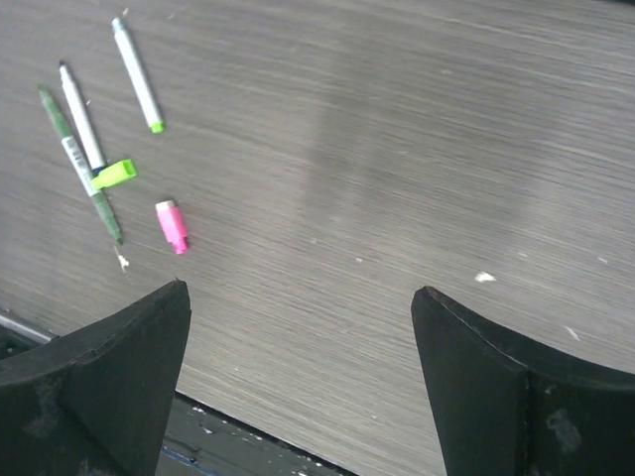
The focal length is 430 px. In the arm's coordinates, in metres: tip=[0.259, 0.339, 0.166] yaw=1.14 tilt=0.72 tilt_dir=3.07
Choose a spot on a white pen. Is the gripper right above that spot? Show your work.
White pen: at (69, 84)
Spot straight below the gripper: (367, 225)
Offset right in the image ≈ -0.226 m
Offset up in the image ≈ 0.100 m
Image right, in the arm's axes = (cos(yaw), sin(yaw)) = (cos(1.14), sin(1.14)) = (0.418, 0.909)
Image up, in the arm's axes = (-sin(yaw), cos(yaw)) = (-0.909, 0.418)
Move = offset right × image right + offset up × image up = -0.226 × (0.418, 0.909) + 0.100 × (-0.909, 0.418) = (-0.185, -0.164) m
Goal = tip + move = (0.259, 0.339) + (-0.185, -0.164) = (0.074, 0.175) m
Distance to move = √((-0.185)² + (-0.164)²) = 0.247 m
Lined up (within 0.02 m)? 0.247 ≥ 0.02, so no
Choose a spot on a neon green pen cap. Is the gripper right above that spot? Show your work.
Neon green pen cap: at (119, 173)
Spot straight below the gripper: (367, 225)
Offset right in the image ≈ -0.187 m
Offset up in the image ≈ 0.034 m
Image right, in the arm's axes = (cos(yaw), sin(yaw)) = (cos(1.14), sin(1.14)) = (0.418, 0.909)
Image up, in the arm's axes = (-sin(yaw), cos(yaw)) = (-0.909, 0.418)
Move = offset right × image right + offset up × image up = -0.187 × (0.418, 0.909) + 0.034 × (-0.909, 0.418) = (-0.109, -0.156) m
Goal = tip + move = (0.259, 0.339) + (-0.109, -0.156) = (0.150, 0.183) m
Distance to move = √((-0.109)² + (-0.156)²) = 0.190 m
Lined up (within 0.02 m)? 0.190 ≥ 0.02, so no
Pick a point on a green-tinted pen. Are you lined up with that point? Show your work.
Green-tinted pen: at (58, 119)
Spot straight below the gripper: (367, 225)
Offset right in the image ≈ -0.241 m
Offset up in the image ≈ 0.074 m
Image right, in the arm's axes = (cos(yaw), sin(yaw)) = (cos(1.14), sin(1.14)) = (0.418, 0.909)
Image up, in the arm's axes = (-sin(yaw), cos(yaw)) = (-0.909, 0.418)
Move = offset right × image right + offset up × image up = -0.241 × (0.418, 0.909) + 0.074 × (-0.909, 0.418) = (-0.168, -0.188) m
Goal = tip + move = (0.259, 0.339) + (-0.168, -0.188) = (0.091, 0.151) m
Distance to move = √((-0.168)² + (-0.188)²) = 0.252 m
Lined up (within 0.02 m)? 0.252 ≥ 0.02, so no
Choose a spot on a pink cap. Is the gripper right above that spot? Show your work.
Pink cap: at (169, 213)
Spot straight below the gripper: (367, 225)
Offset right in the image ≈ -0.147 m
Offset up in the image ≈ 0.004 m
Image right, in the arm's axes = (cos(yaw), sin(yaw)) = (cos(1.14), sin(1.14)) = (0.418, 0.909)
Image up, in the arm's axes = (-sin(yaw), cos(yaw)) = (-0.909, 0.418)
Move = offset right × image right + offset up × image up = -0.147 × (0.418, 0.909) + 0.004 × (-0.909, 0.418) = (-0.065, -0.132) m
Goal = tip + move = (0.259, 0.339) + (-0.065, -0.132) = (0.194, 0.207) m
Distance to move = √((-0.065)² + (-0.132)²) = 0.147 m
Lined up (within 0.02 m)? 0.147 ≥ 0.02, so no
